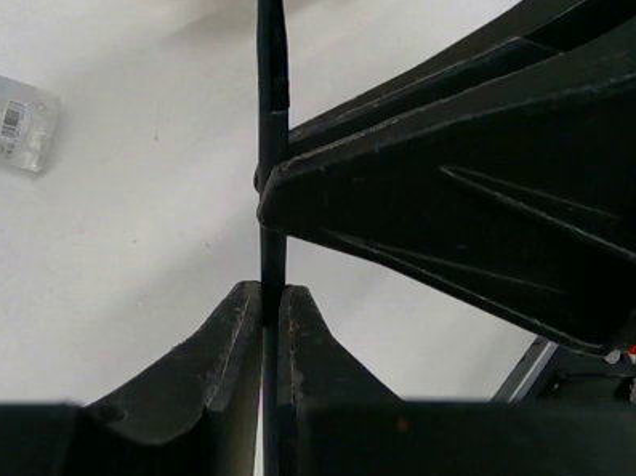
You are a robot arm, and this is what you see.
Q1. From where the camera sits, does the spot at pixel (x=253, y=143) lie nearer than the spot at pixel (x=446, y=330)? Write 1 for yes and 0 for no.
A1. 1

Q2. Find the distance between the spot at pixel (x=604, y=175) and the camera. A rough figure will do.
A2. 12 cm

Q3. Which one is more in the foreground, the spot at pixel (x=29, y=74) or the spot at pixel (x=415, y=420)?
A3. the spot at pixel (x=415, y=420)

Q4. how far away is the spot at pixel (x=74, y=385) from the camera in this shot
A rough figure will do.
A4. 31 cm

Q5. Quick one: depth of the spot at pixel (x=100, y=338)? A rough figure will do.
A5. 32 cm

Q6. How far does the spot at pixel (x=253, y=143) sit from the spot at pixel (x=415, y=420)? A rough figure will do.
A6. 37 cm

